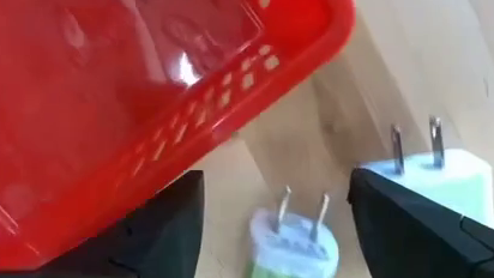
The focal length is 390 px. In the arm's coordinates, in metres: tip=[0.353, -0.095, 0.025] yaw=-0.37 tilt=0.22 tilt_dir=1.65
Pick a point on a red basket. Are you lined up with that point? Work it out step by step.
Red basket: pixel (72, 54)
Spot straight below the gripper: (287, 160)
Gap right in the image ≈ -0.077 m
Gap up in the image ≈ 0.039 m
Image right, in the arm's axes = (cos(yaw), sin(yaw)) = (cos(-0.37), sin(-0.37)) = (0.932, -0.362)
Image up, in the arm's axes = (-sin(yaw), cos(yaw)) = (0.362, 0.932)
Move = gap right × image right + gap up × image up = -0.077 × (0.932, -0.362) + 0.039 × (0.362, 0.932) = (-0.058, 0.064) m
New position = tip + move = (0.353, -0.095) + (-0.058, 0.064) = (0.295, -0.031) m
Distance to move = √((-0.058)² + 0.064²) = 0.086 m
Lined up (within 0.02 m)? 0.086 ≥ 0.02, so no
